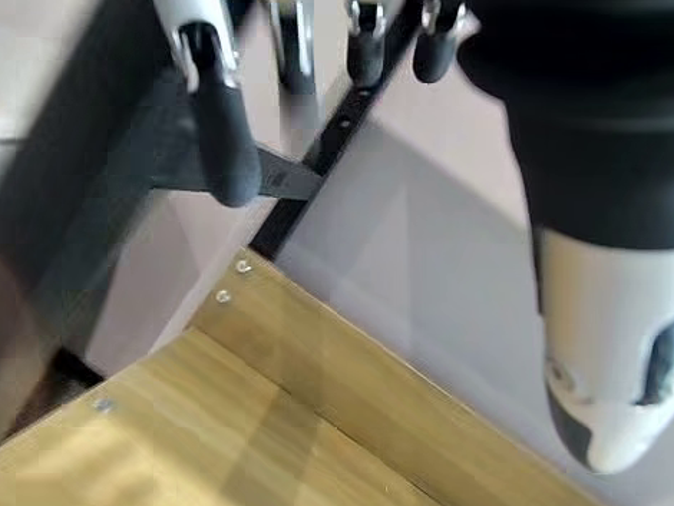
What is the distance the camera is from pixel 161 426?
31.1 cm

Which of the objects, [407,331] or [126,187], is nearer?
[126,187]

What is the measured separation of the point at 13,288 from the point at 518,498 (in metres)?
0.482

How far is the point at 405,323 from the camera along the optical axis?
19.72 inches

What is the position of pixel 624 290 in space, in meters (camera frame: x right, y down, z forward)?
(0.042, 0.005, 0.065)

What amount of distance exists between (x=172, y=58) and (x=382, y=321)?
42.2 cm

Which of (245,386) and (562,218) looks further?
(245,386)

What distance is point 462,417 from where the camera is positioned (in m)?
0.445

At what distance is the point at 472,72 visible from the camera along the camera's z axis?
0.209ft

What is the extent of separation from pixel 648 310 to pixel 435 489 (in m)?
0.448

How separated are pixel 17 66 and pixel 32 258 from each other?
0.100 m

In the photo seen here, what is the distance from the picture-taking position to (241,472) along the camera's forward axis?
0.323 metres

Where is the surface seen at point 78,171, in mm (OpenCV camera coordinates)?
(-62, -19, 107)

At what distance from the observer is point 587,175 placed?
58 mm

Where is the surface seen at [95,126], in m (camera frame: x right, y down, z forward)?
(-0.056, -0.029, 0.104)

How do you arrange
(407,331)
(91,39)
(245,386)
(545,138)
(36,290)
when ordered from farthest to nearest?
(407,331) > (245,386) > (36,290) > (91,39) > (545,138)

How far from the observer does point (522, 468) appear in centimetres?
44.4

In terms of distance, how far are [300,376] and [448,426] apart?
0.155 m

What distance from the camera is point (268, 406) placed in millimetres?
411

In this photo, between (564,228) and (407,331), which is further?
(407,331)

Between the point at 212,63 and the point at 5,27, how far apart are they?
0.409 ft

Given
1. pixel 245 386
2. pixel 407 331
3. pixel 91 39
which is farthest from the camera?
pixel 407 331

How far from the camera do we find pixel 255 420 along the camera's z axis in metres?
0.383
